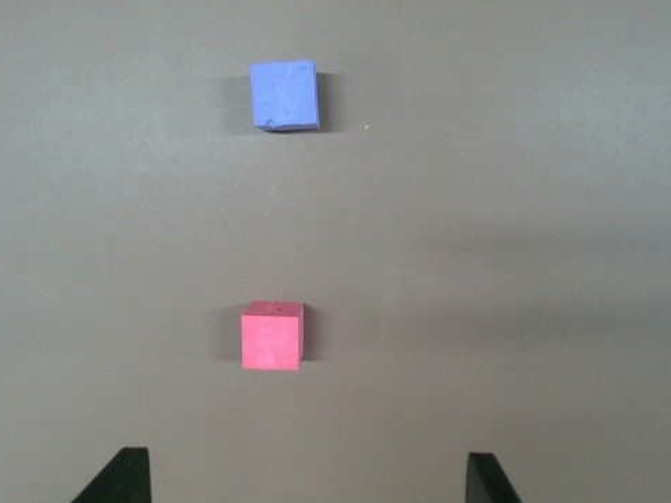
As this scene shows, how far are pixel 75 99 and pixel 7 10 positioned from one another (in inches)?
4.28

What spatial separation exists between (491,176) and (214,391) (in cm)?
40.2

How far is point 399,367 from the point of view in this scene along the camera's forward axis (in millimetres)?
621

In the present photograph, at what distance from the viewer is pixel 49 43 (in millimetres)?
578

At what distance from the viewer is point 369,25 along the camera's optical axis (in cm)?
56.8

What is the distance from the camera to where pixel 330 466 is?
2.106 feet

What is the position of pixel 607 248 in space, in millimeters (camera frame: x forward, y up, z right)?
(595, 3, 305)

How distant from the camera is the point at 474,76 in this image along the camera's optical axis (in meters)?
0.573

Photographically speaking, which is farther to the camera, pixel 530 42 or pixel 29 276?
pixel 29 276

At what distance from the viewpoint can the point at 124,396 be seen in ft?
2.084

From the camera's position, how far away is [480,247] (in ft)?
1.964

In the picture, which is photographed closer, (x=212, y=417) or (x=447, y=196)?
(x=447, y=196)

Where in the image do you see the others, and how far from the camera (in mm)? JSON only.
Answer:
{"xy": [272, 337], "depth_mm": 560}

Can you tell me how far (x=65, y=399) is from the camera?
63.8cm

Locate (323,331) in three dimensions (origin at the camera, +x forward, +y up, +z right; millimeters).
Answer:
(617, -93, -13)

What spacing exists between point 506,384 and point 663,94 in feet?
1.174

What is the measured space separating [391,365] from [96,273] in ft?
1.165

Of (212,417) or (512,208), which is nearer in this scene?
(512,208)
